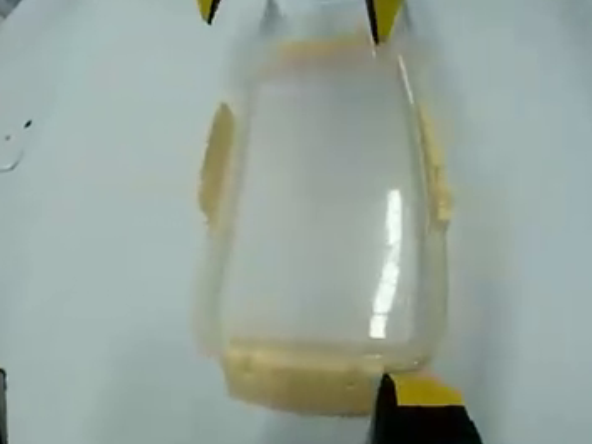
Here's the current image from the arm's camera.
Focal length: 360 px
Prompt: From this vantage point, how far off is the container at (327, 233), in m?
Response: about 0.166 m

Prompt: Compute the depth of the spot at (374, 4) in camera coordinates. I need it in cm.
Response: about 17.1 cm

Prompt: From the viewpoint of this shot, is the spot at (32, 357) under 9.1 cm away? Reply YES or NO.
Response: NO

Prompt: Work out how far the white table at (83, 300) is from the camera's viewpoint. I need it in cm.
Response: about 17.8 cm

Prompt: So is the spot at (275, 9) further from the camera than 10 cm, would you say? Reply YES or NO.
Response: YES

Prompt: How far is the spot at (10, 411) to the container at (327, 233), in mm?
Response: about 228 mm

